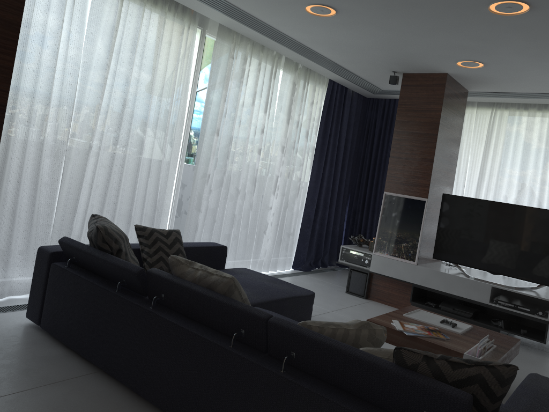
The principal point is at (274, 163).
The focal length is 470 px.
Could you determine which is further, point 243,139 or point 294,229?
point 294,229

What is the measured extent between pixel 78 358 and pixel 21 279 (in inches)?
44.3

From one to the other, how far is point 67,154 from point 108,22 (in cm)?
110

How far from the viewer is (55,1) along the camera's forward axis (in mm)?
3457

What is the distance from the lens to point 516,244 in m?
4.57

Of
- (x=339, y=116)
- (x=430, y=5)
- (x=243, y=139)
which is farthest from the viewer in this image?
(x=339, y=116)

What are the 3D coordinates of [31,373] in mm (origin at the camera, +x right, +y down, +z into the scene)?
(-1240, 1067, 2414)

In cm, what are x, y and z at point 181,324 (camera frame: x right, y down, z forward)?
(-43, 75, 221)

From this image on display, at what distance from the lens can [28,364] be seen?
2.50 meters

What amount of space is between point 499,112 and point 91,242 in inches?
208

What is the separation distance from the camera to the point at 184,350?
215 centimetres

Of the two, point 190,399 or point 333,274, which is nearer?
point 190,399

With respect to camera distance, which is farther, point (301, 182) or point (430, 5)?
point (301, 182)

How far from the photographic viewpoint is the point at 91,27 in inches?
145

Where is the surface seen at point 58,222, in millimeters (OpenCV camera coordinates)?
(-1673, 454, 3670)

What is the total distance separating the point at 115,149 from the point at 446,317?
292 centimetres

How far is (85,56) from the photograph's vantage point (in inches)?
144

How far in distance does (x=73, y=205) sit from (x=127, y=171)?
57cm

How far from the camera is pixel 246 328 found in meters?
2.06

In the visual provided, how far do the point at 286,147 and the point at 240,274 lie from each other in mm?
2128

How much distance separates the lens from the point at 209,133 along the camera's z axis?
15.6 feet

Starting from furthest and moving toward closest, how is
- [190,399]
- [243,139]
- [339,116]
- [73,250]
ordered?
[339,116], [243,139], [73,250], [190,399]

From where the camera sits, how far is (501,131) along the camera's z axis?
6054 millimetres
